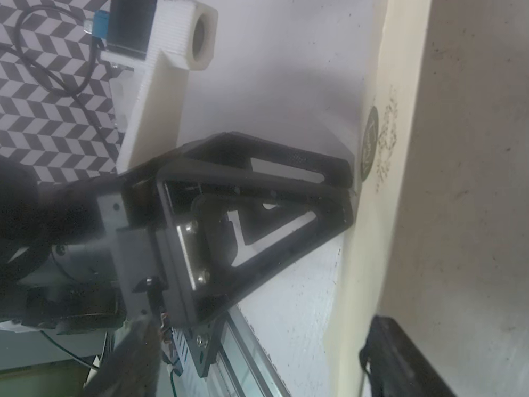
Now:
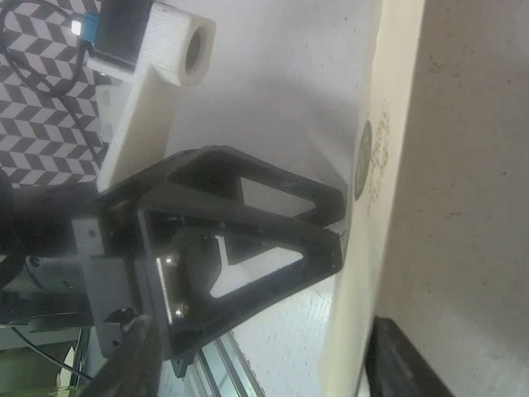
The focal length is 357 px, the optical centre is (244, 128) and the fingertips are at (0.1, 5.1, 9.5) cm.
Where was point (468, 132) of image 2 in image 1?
[471, 113]
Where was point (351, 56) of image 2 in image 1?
[356, 52]
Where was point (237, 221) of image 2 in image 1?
[251, 186]
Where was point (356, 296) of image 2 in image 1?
[367, 268]
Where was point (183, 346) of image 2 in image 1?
[207, 312]
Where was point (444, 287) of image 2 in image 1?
[455, 265]
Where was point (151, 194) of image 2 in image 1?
[168, 166]
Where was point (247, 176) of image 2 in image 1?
[257, 156]
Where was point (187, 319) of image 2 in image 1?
[209, 285]
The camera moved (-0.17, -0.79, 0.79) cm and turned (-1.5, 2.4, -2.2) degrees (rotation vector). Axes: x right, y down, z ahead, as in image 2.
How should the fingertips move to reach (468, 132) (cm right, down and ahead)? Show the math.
In image 1: (471, 113)
Lens distortion: small
With the camera's turn undone = (471, 113) rotated by (1.5, -2.4, 2.2) degrees = (451, 112)
Shift in y = 112 - 132 = -20 px
Pixels from centre = 112 - 128 = -16 px
Depth = (focal length * move down - pixels from centre * move ahead) / shift = (357 * (-0.79) - (-16) * 0.79) / (-20) = (-282.03 - (-12.64)) / (-20) = -269.39 / (-20) = 13.5 cm
Right of the camera = (x - centre x) * depth / focal length = (468 - 244) * 13.5 / 357 = 8.5 cm
Down from the camera = (y - centre y) * depth / focal length = (132 - 128) * 13.5 / 357 = 0.2 cm
From the fingertips = (right, down, depth) - fingertips = (8.5, 0.2, 13.5) - (0.1, 5.1, 9.5) = (8.4, -4.9, 4.0) cm
Is that point where the fingertips would close? no
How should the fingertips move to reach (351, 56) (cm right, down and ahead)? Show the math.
In image 1: (356, 52)
Lens distortion: small
With the camera's turn undone = (356, 52) rotated by (1.5, -2.4, 2.2) degrees = (343, 47)
Shift in y = 47 - 56 = -9 px, too small to triangulate
Estimated depth ≈ 19.7 cm
Right of the camera ≈ 5.9 cm
Down from the camera ≈ -3.7 cm
From the fingertips = (right, down, depth) - fingertips = (5.9, -3.7, 19.7) - (0.1, 5.1, 9.5) = (5.8, -8.8, 10.2) cm
Is that point where the fingertips would close? no
